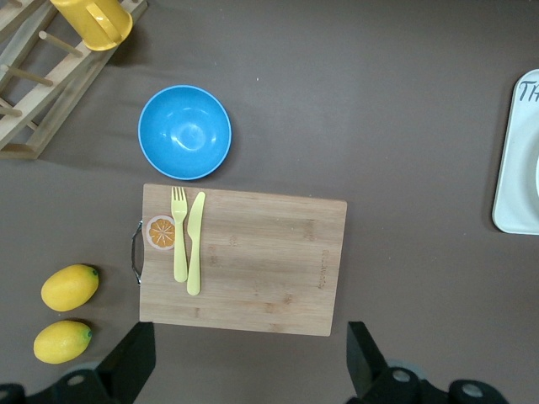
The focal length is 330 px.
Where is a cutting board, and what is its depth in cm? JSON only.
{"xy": [253, 261], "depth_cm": 54.2}
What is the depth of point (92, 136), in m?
0.521
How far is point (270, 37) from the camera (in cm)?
50.5
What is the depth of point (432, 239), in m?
0.557
